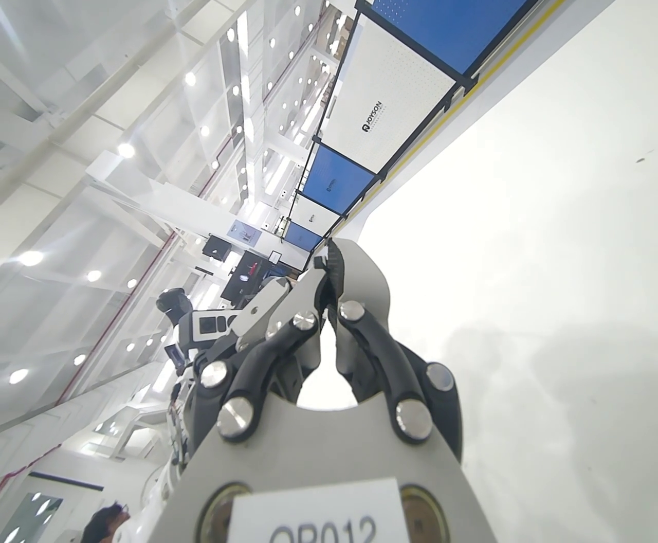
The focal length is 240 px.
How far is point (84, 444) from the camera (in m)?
4.245
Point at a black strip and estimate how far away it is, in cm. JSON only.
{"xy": [74, 481], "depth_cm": 379.5}
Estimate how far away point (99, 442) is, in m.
4.338
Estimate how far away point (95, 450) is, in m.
4.224
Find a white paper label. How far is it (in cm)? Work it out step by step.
Location: (364, 511)
Edge pixels: (232, 510), (402, 510)
Apparent span = 402 - 232 = 170 px
Actual span ≈ 3.3 cm
Depth = focal length · actual span / apparent span = 240 · 3.3 / 170 = 4.7 cm
